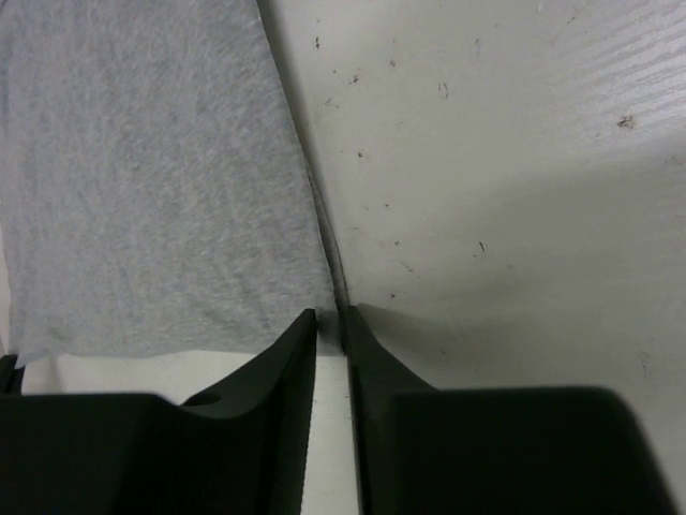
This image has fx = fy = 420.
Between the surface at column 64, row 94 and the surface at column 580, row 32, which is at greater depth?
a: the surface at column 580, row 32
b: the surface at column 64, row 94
b
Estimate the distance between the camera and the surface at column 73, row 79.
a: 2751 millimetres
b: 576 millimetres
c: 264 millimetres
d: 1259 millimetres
c
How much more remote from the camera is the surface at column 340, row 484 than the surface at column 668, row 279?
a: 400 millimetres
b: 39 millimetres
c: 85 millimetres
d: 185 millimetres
c
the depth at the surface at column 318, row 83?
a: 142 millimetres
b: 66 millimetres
a
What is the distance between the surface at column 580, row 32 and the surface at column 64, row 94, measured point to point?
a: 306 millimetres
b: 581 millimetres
a
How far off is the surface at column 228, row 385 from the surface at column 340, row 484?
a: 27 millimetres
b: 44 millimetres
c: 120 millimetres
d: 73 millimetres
c
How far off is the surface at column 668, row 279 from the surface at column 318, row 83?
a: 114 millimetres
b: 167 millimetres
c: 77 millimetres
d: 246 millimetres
a
